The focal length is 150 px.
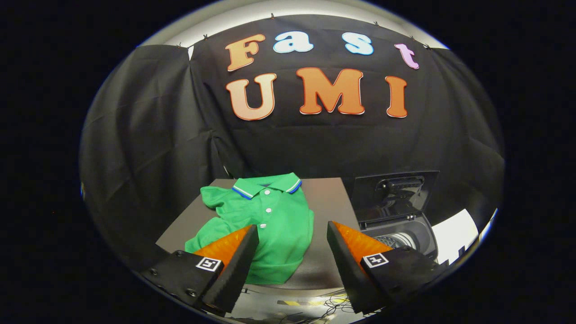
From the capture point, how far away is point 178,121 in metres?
0.687

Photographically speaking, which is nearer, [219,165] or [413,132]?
[413,132]

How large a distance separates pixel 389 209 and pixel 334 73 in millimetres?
822

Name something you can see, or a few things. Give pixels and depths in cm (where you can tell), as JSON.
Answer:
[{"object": "washing machine", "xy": [405, 229], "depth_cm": 43.8}, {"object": "table", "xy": [328, 198], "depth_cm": 32.9}, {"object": "green shirt", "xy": [265, 225]}]

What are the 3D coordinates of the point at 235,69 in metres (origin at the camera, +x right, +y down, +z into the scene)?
(-0.361, -0.728, 0.686)

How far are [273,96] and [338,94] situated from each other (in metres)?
0.377

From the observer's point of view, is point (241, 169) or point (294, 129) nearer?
point (294, 129)

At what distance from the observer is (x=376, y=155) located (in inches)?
33.79

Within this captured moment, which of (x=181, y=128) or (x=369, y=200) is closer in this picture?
(x=369, y=200)

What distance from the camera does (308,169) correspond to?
1.020 metres

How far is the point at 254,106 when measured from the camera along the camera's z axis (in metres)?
0.823

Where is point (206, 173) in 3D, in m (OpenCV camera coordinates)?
(-0.626, 0.047, 0.965)

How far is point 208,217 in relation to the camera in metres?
0.291

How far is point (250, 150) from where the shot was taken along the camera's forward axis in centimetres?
104.7

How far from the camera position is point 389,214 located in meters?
0.440

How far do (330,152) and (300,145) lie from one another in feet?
0.641

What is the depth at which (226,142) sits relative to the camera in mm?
1036

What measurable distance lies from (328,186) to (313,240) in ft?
0.607
